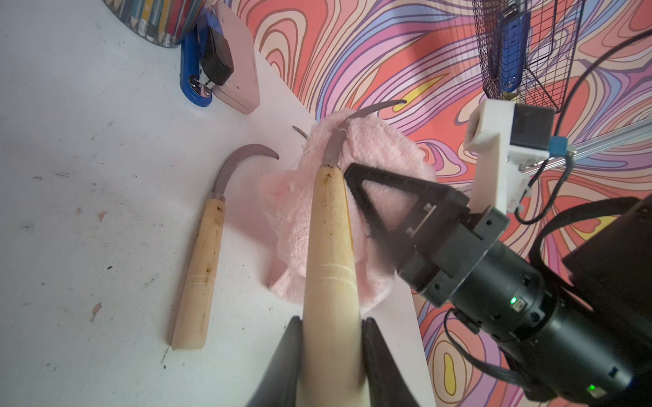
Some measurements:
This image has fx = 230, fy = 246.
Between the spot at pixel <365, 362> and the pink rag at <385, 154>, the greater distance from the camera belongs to the pink rag at <385, 154>.
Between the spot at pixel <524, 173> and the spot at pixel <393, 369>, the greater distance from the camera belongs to the spot at pixel <524, 173>.
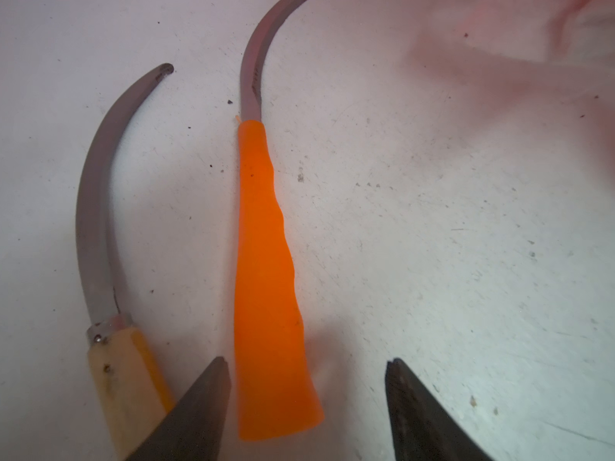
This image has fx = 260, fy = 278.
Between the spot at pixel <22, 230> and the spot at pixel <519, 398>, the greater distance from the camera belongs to the spot at pixel <22, 230>.
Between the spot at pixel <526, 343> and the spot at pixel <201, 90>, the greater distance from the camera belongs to the spot at pixel <201, 90>.
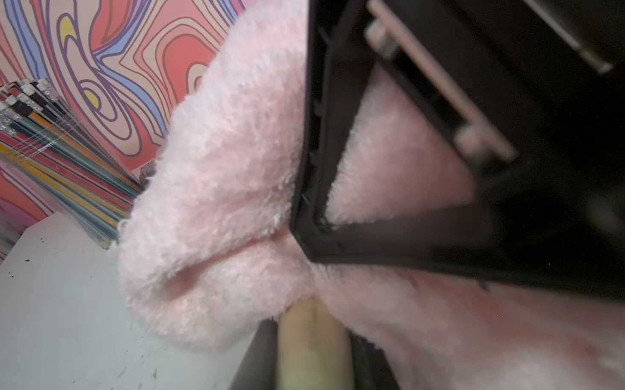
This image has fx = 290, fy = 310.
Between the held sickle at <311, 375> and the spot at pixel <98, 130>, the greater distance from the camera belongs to the spot at pixel <98, 130>.
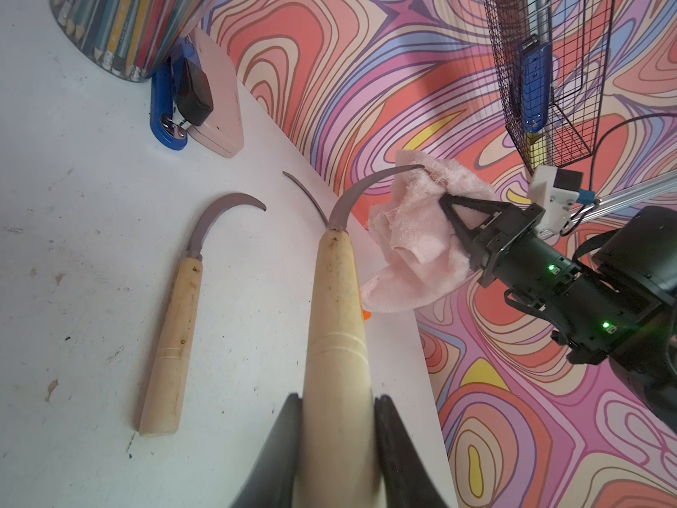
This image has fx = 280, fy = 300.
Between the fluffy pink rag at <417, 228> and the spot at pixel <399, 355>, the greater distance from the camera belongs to the spot at pixel <399, 355>.
